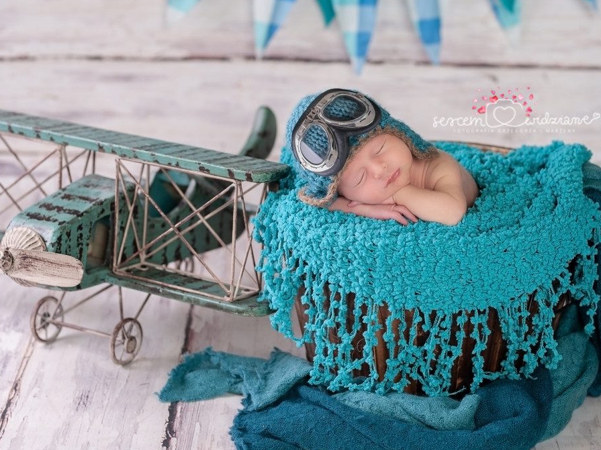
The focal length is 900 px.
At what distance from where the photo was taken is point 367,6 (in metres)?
2.17

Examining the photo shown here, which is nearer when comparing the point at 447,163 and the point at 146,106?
the point at 447,163

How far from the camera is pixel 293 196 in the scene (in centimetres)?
155

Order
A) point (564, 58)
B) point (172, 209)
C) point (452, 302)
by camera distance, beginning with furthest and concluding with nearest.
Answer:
point (564, 58) → point (172, 209) → point (452, 302)

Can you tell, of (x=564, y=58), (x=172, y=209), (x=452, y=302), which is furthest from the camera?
(x=564, y=58)

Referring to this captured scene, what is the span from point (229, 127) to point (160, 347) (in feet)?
2.80

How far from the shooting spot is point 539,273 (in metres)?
1.48

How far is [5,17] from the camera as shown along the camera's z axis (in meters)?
2.40

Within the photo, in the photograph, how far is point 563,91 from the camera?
233 cm

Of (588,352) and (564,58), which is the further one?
(564,58)

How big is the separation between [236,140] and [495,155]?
3.00 ft

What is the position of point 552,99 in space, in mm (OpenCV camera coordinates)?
(658, -328, 2339)

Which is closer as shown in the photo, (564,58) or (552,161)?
(552,161)

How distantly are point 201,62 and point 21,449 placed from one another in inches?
48.0

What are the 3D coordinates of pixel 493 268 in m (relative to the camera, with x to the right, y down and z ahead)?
(0.31, 0.07, 1.43)

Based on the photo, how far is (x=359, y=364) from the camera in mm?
1514

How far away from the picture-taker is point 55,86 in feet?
8.11

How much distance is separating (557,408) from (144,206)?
2.81 feet

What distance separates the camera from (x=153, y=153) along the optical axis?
1.55 metres

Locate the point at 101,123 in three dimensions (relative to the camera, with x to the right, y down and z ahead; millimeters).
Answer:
(-554, -283, 2504)

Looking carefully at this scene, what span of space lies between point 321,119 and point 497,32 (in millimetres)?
1000

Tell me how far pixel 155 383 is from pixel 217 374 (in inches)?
4.6

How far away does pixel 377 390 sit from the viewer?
5.02 feet
